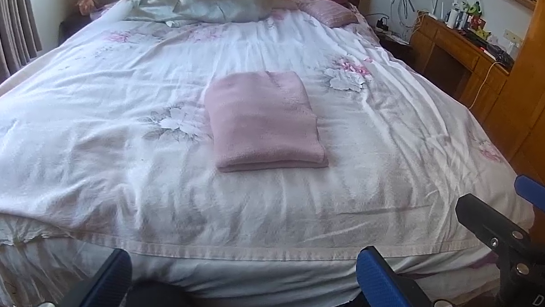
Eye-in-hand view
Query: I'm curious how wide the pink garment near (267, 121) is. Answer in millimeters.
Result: Approximately 217 mm.
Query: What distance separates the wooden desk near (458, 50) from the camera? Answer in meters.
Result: It's roughly 1.612 m from the lens.
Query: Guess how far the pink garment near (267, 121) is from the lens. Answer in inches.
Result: It's about 20.6 in away.
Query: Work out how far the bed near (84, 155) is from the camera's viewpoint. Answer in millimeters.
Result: About 443 mm.
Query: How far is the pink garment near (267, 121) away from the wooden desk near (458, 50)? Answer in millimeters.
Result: About 2202 mm apart.
